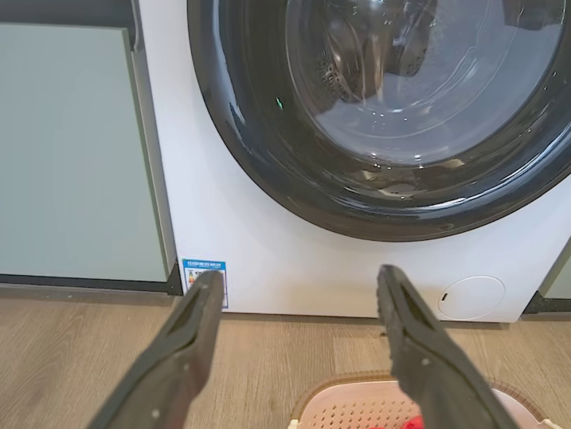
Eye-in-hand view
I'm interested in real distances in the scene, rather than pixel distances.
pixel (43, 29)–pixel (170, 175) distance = 20.3 cm.
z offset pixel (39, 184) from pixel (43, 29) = 12.0 cm.
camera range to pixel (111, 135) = 50.1 cm.
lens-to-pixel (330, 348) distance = 65.7 cm.
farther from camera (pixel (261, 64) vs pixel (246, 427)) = Pixel (246, 427).
